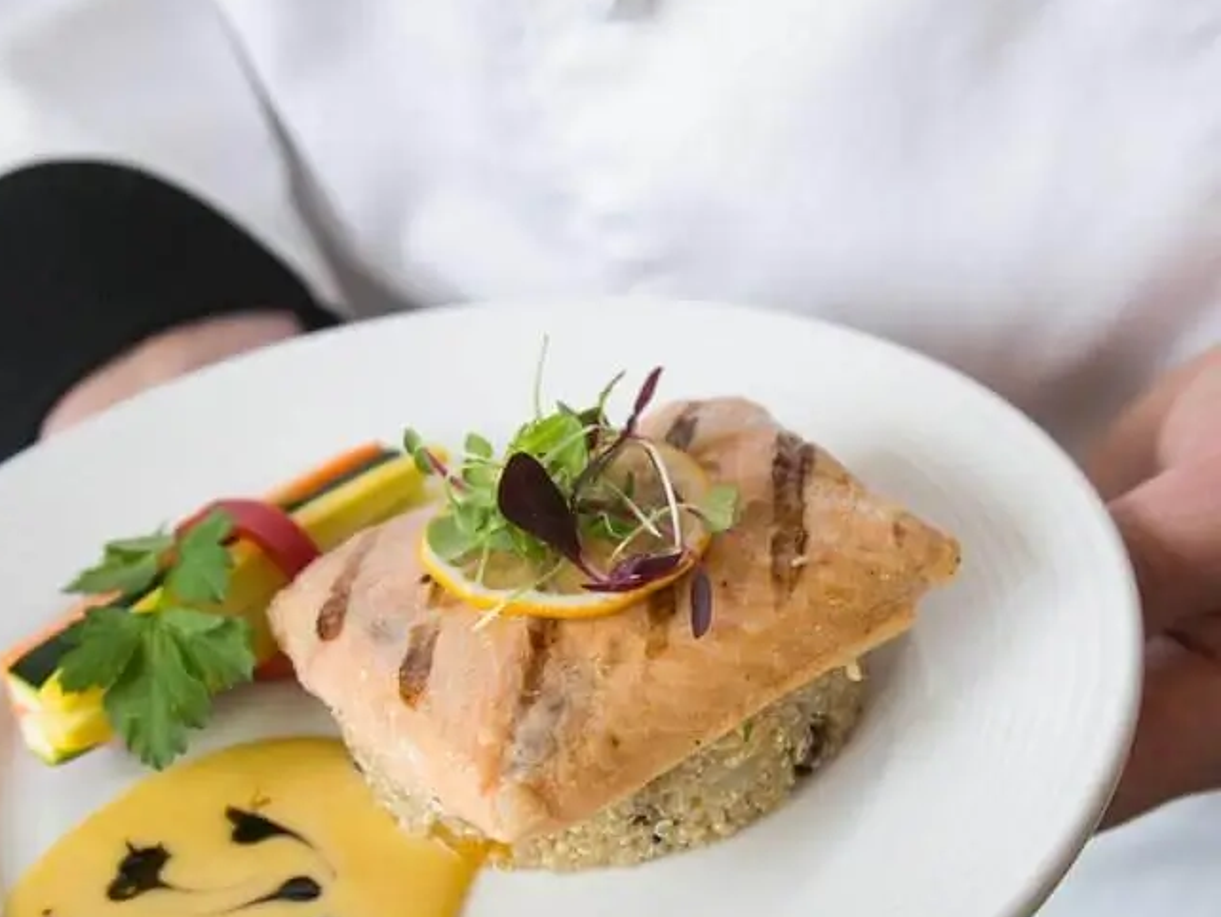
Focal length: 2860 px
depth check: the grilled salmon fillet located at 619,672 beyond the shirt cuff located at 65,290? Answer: Nope.
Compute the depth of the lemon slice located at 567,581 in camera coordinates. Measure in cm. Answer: ~55.9 centimetres.
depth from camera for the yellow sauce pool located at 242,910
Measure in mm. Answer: ~556 millimetres.
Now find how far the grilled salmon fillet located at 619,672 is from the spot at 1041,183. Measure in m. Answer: ~0.131 metres.
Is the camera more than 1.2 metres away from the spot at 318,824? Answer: Nope.
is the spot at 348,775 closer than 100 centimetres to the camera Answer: Yep.
